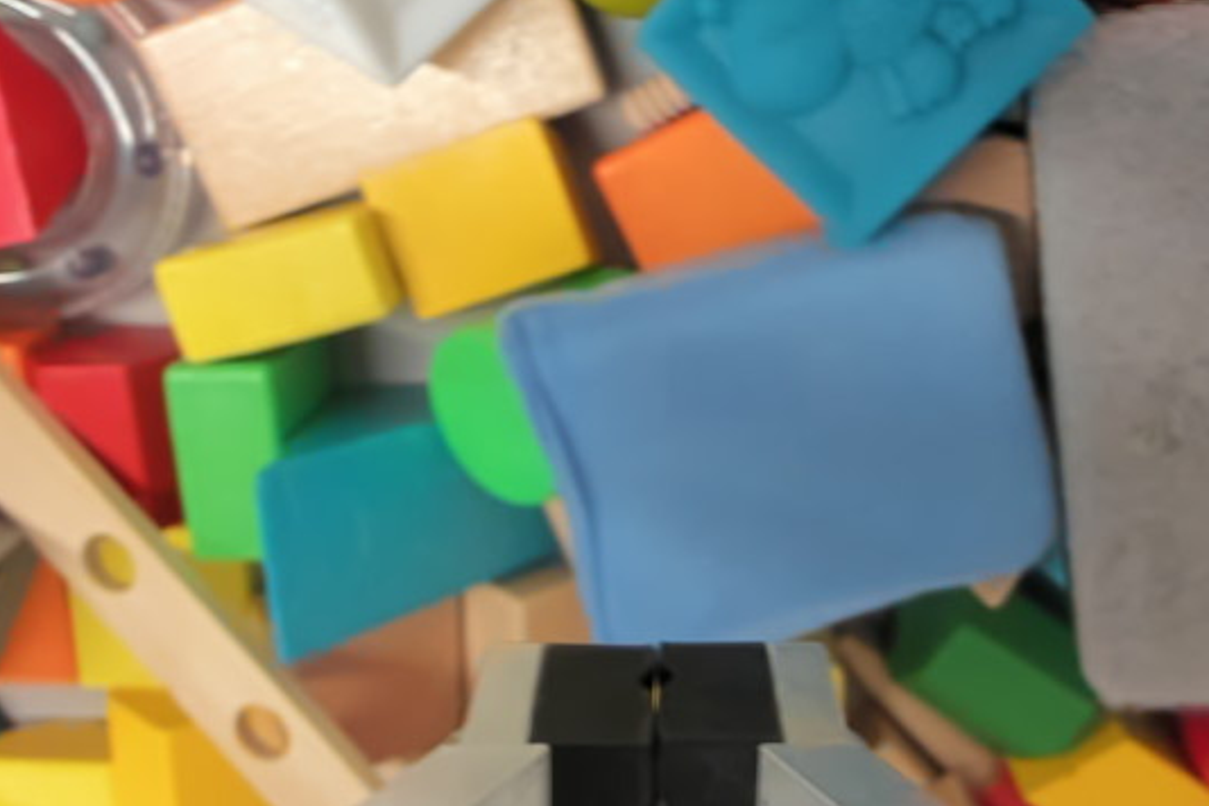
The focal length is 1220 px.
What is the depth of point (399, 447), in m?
0.253
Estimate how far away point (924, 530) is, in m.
0.222
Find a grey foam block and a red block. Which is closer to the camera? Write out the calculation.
Grey foam block: at (1194, 125), depth ≈ 19.8 cm
Red block: at (21, 134), depth ≈ 23.2 cm
Depths: 19.8 < 23.2
Answer: grey foam block
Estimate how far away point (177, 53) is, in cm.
24.1
